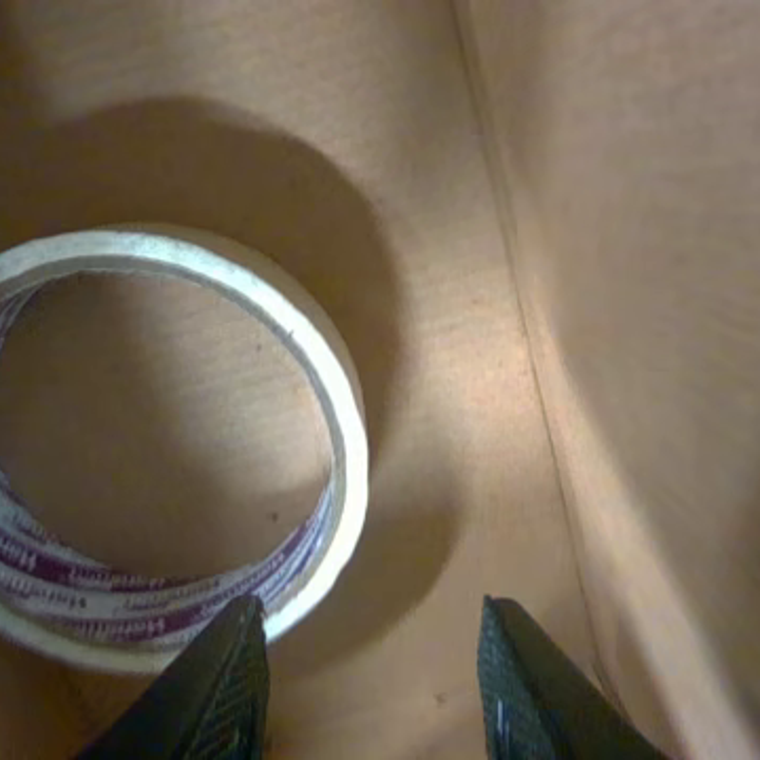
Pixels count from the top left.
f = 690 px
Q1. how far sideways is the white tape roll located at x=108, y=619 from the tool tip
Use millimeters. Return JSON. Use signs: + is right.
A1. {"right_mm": -58}

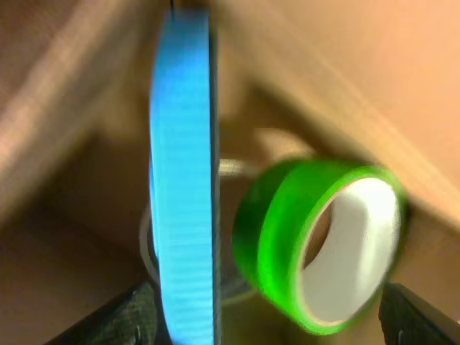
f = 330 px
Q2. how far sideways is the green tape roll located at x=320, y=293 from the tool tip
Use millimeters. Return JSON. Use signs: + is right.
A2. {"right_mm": 28}

